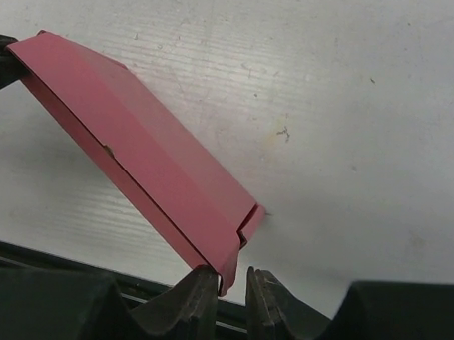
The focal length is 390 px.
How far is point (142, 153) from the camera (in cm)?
15.9
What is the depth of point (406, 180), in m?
0.22
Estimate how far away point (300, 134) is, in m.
0.23
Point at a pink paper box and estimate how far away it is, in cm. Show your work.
Pixel: (179, 186)
Endpoints: (32, 36), (239, 250)
Span in the image = √((239 - 32)² + (250 - 36)²) = 298 px
Real span ≈ 12.5 cm
Distance = focal length × real span / span in the image = 390 × 12.5 / 298 = 16.4 cm
